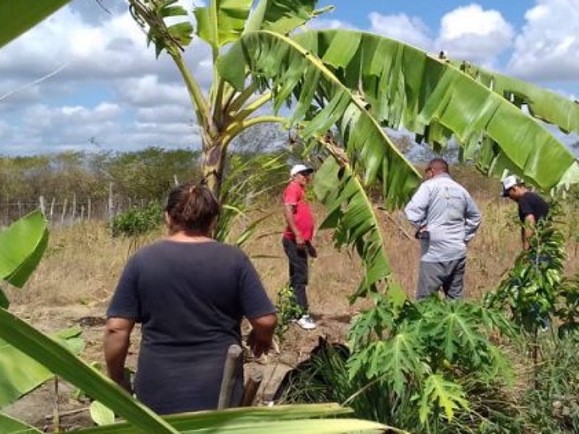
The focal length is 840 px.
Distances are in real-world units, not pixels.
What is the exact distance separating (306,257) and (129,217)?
358 inches

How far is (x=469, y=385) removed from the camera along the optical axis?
4973mm

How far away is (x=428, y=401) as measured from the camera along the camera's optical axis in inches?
170

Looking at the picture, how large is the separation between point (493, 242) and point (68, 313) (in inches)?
279

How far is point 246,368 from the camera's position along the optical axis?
7.14 m

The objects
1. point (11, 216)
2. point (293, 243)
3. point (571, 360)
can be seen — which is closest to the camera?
point (571, 360)

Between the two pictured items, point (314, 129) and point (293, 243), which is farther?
point (293, 243)

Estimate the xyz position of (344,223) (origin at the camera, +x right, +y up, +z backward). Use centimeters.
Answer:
(34, -4, -515)

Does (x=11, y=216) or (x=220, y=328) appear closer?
(x=220, y=328)

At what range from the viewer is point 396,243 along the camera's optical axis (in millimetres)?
13423

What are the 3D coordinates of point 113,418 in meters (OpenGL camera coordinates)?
(-1.09, -1.25, -5.29)

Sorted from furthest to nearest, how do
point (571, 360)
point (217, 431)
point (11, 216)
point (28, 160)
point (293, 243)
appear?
point (28, 160)
point (11, 216)
point (293, 243)
point (571, 360)
point (217, 431)

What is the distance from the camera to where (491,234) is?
14339mm

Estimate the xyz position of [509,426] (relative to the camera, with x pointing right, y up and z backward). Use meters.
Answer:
(1.09, -1.04, -4.12)

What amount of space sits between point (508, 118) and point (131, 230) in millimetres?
13109

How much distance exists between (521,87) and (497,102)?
0.51 metres

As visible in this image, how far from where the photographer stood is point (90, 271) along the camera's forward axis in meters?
12.7

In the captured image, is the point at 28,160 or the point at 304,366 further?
the point at 28,160

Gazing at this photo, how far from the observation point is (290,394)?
5700 mm

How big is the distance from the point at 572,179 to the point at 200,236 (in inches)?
78.7

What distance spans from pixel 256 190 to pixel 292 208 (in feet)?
4.50

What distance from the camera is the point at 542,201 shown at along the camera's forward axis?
7858mm

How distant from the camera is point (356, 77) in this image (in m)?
4.93
